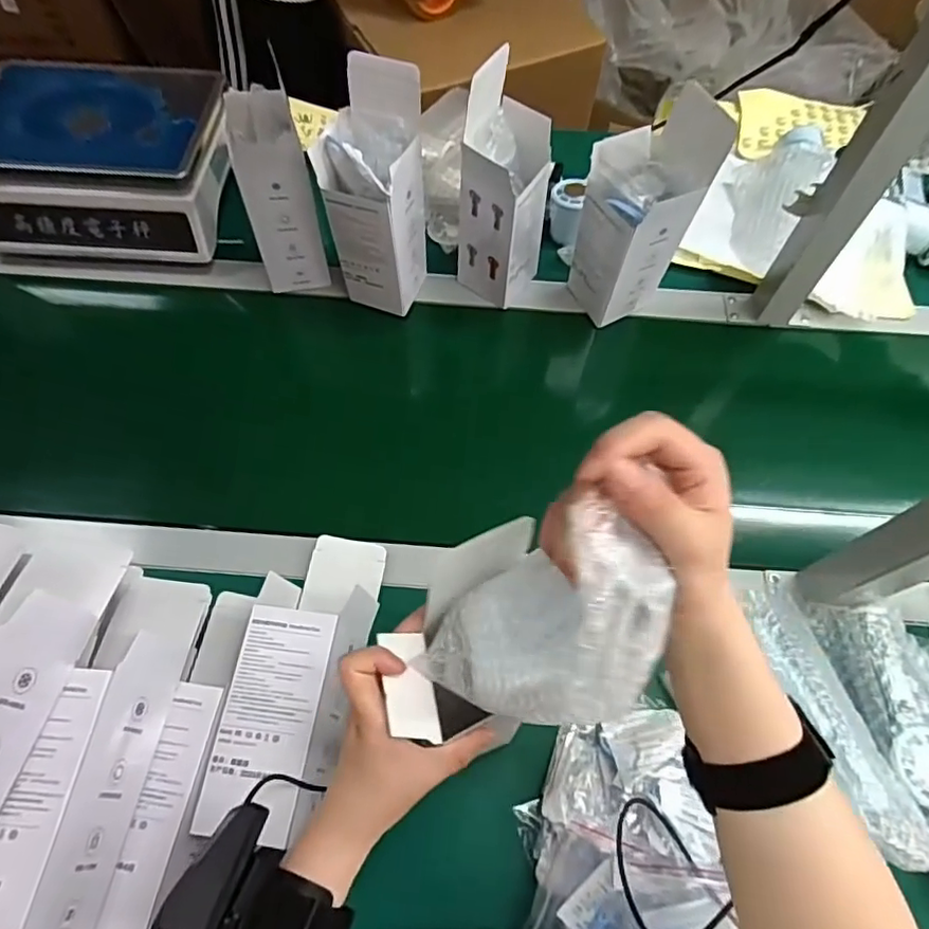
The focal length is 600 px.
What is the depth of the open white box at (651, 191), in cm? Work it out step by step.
Edges: (698, 83), (581, 306)
Actual span ≈ 25.6 cm
Span in pixels = √((698 - 581)² + (306 - 83)²) = 252 px
Depth = focal length · actual span / span in pixels = 600 · 25.6 / 252 = 61.0 cm
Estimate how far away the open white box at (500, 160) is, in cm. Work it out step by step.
Edges: (507, 44), (495, 306)
Actual span ≈ 27.7 cm
Span in pixels = √((507 - 495)² + (306 - 44)²) = 262 px
Depth = focal length · actual span / span in pixels = 600 · 27.7 / 262 = 63.4 cm
